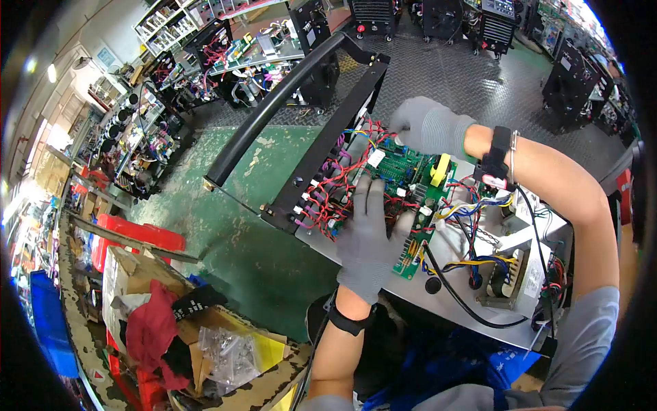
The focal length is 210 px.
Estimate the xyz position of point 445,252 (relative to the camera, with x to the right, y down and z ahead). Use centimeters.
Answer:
(21.3, 9.7, 32.0)

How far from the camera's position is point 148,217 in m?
1.175

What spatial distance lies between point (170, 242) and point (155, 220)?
441 mm

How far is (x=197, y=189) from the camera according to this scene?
1094 millimetres

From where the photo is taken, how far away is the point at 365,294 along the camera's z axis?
0.245m

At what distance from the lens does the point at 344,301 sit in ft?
0.845

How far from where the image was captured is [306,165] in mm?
229

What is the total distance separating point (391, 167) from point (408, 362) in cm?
43.8

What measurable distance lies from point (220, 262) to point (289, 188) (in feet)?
2.774

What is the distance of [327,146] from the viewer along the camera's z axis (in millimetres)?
231

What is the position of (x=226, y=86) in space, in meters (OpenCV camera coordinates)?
(-0.576, -0.650, 1.015)

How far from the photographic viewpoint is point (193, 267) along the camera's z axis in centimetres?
90.0

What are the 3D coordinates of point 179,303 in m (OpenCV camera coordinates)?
(-0.369, 0.270, 0.388)

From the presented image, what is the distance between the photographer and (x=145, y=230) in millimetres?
800

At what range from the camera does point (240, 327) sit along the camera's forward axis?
391 millimetres
